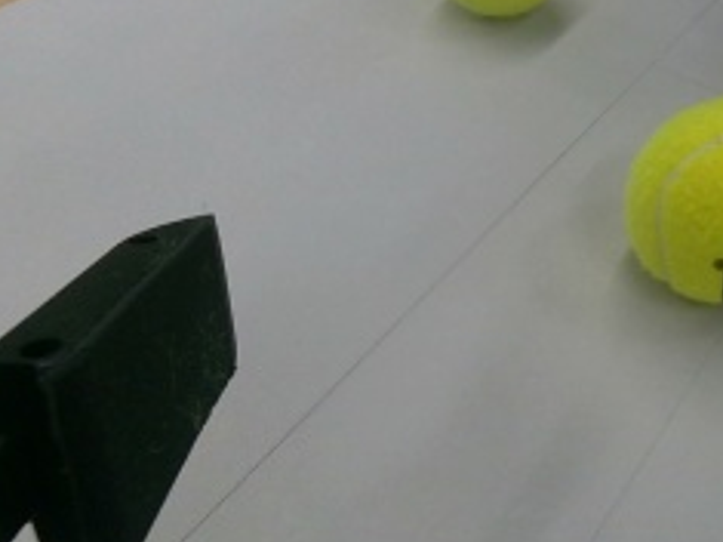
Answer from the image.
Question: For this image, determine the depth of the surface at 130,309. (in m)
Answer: 0.079 m

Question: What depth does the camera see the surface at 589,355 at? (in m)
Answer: 0.210 m

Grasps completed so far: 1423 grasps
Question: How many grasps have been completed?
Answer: 1423 grasps.

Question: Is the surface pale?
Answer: Yes, it's pale grey.

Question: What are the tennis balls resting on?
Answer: A pale grey surface.

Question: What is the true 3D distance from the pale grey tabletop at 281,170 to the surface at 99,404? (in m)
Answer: 0.218 m

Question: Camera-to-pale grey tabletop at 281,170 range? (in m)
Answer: 0.283 m

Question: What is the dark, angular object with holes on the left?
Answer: It looks like a finger of the gripper.

